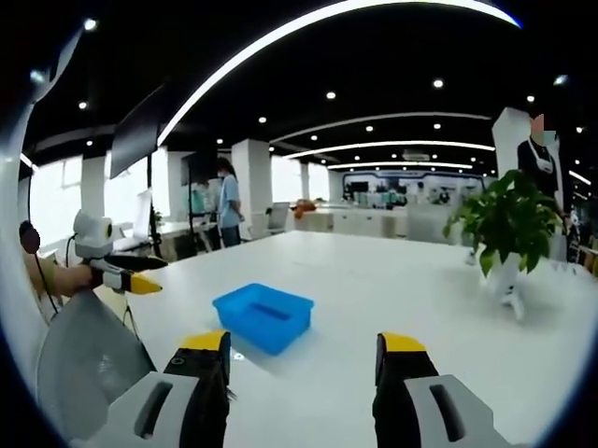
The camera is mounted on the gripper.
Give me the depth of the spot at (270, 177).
4.29 m
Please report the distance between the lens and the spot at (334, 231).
2.91 m
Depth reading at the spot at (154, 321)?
0.32 m
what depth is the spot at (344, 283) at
0.54 m
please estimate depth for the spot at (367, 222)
2.61 m
